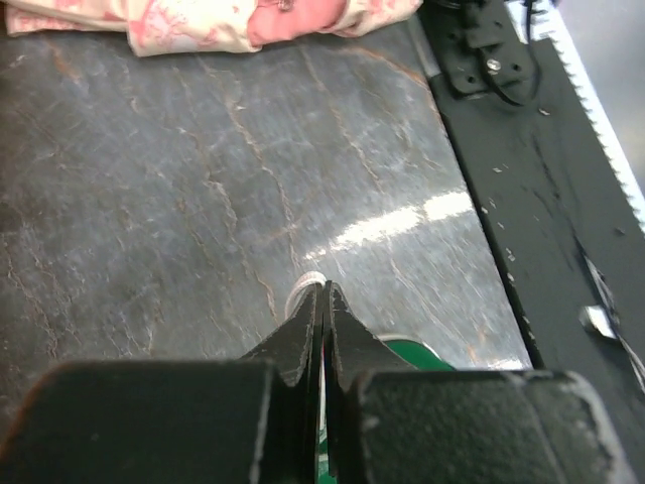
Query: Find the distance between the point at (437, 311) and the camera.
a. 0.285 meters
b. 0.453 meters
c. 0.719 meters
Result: a.
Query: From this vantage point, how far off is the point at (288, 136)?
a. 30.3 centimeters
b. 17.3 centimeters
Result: a.
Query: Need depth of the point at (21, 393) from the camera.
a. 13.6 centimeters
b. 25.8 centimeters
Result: b.
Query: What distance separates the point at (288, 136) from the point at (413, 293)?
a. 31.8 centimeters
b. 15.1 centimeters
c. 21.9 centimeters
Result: b.
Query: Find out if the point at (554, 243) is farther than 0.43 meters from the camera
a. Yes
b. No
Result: b.
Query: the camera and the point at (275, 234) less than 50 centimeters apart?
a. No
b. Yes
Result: b.
